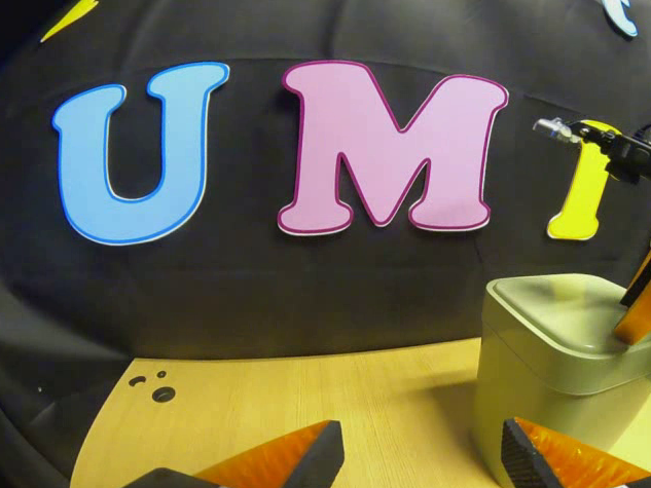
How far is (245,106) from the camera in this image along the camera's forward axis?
413 millimetres

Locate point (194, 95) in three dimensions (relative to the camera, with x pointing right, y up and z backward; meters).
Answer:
(-0.197, 0.234, -0.392)

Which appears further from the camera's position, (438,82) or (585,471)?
(438,82)

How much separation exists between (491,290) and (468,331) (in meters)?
0.330

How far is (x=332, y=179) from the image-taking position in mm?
459

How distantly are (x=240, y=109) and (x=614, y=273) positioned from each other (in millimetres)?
873

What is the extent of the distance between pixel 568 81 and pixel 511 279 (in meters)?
0.452

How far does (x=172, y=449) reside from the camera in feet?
1.304

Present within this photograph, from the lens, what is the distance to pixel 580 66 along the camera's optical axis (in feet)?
1.318

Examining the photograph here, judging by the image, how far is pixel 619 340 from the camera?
0.185 meters

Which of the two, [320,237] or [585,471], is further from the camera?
[320,237]

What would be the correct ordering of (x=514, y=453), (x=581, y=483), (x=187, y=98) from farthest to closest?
(x=187, y=98) > (x=514, y=453) > (x=581, y=483)

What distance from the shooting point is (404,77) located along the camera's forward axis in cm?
41.1

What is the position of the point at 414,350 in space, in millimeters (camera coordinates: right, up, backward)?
(180, -254, -635)

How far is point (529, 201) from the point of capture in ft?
1.604

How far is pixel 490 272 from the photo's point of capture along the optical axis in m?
0.547

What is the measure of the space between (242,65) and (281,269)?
36.0 centimetres

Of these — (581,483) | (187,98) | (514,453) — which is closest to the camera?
(581,483)

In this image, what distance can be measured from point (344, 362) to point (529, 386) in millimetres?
431

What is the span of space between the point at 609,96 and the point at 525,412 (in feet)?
2.270

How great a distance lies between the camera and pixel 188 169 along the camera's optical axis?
0.430 m

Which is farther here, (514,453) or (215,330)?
(215,330)

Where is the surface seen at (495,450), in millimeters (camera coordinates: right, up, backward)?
(198, -300, -298)
